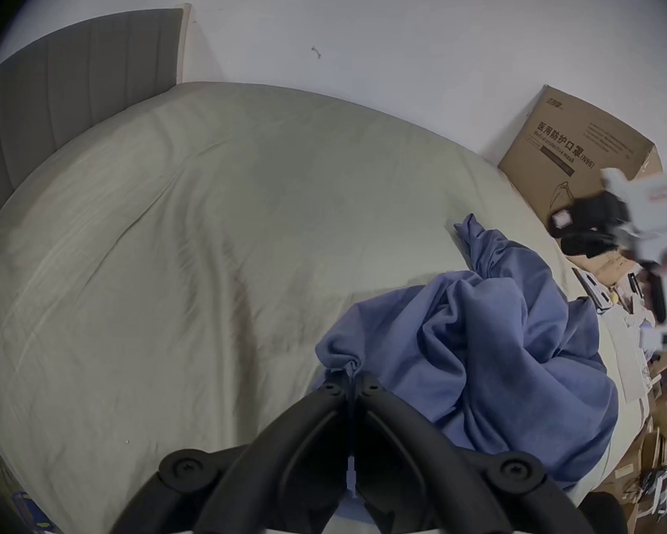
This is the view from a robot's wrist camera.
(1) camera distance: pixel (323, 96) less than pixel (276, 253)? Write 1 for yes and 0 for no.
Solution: 0
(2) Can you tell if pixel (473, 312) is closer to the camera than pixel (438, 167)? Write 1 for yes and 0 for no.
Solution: 1
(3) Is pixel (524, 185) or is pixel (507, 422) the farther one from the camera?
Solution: pixel (524, 185)
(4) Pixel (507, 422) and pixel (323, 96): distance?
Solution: 38.8 in
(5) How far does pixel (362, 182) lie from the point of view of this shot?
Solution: 13.9 in
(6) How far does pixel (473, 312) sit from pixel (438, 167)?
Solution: 18.1 in
